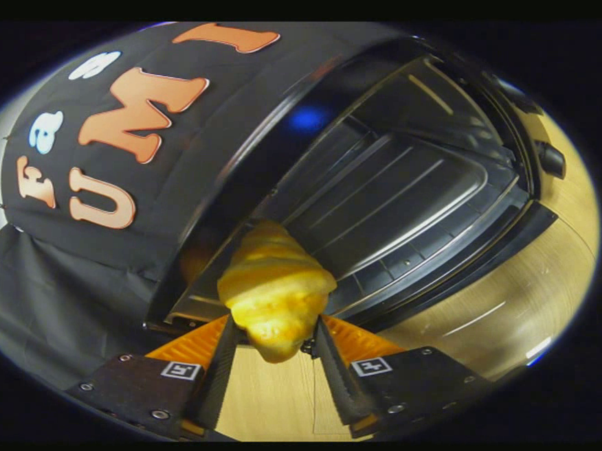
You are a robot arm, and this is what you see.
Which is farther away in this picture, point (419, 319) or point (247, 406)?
point (247, 406)
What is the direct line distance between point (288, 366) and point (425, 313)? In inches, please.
Looks like 8.5 inches.
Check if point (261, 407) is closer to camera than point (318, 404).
no
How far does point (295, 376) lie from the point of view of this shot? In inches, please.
9.7 inches or so.
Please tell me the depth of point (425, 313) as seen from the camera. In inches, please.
It's 7.4 inches away.
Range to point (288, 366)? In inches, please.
I'd estimate 10.6 inches.
